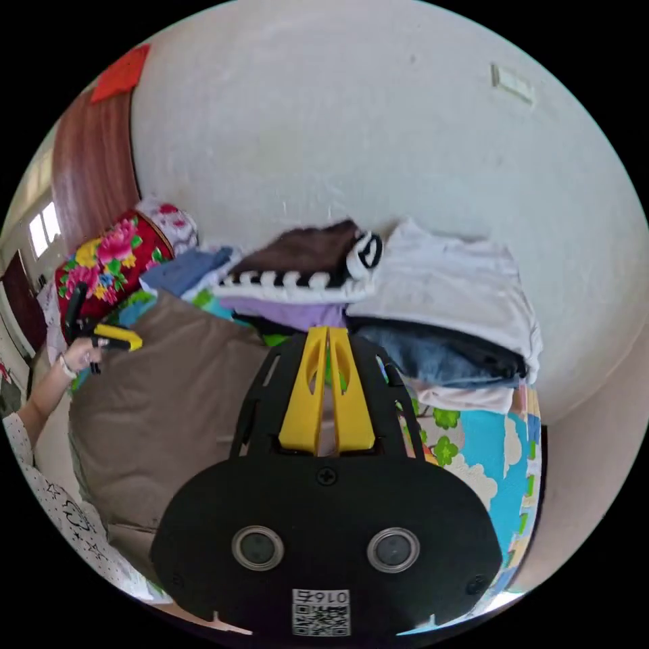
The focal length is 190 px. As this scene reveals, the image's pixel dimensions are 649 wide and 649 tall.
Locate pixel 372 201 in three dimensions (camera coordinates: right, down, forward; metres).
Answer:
(0.143, -0.401, 0.503)

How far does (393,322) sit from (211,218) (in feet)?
3.508

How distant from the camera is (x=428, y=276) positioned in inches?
13.13

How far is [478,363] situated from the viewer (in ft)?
0.888

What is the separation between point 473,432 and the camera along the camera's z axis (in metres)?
0.297

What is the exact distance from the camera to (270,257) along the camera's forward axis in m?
0.501

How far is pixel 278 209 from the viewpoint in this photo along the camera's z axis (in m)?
0.655

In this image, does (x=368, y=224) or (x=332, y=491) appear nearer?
(x=332, y=491)

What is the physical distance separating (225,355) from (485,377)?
1.831 feet

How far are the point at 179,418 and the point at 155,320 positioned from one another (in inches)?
16.32

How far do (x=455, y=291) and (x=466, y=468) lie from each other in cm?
33.9

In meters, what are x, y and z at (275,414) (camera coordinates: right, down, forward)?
(-0.019, 0.032, 0.067)

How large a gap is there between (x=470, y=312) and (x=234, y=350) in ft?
1.640

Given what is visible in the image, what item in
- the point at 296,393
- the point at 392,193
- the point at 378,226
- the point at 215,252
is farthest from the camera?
the point at 215,252

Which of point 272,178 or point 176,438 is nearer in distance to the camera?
point 176,438

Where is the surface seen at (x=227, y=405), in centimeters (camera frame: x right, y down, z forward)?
(-20.6, 15.6, 34.8)

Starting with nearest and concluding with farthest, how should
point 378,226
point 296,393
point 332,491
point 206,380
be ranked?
1. point 332,491
2. point 296,393
3. point 206,380
4. point 378,226

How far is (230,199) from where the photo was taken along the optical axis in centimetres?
69.4

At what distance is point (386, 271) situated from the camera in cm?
36.9

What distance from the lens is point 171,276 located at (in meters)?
0.657

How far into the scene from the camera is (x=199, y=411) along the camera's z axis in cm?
33.8

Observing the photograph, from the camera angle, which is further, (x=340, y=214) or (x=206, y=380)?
(x=340, y=214)

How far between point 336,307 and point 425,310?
7.40 inches
